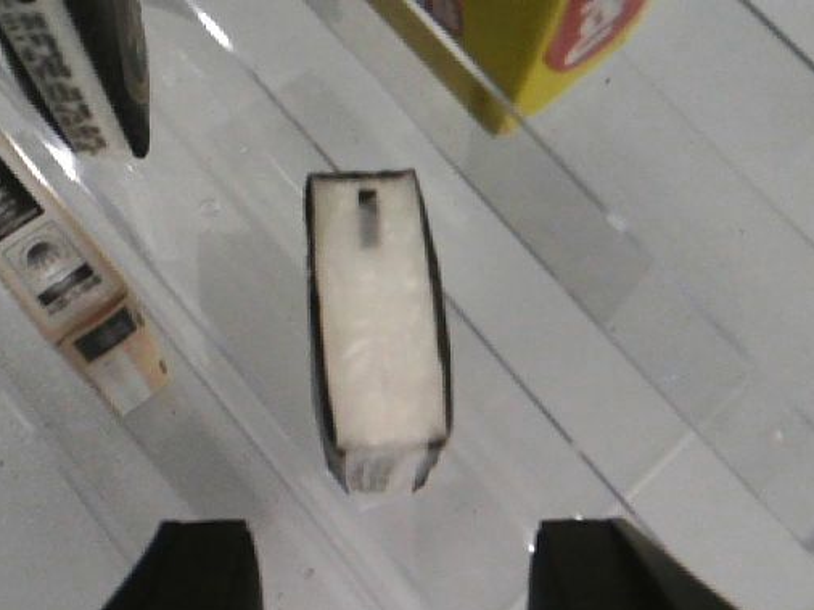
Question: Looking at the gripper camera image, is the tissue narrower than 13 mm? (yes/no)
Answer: No

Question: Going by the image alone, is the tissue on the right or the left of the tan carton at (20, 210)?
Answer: right

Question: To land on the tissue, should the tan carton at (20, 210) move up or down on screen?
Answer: down

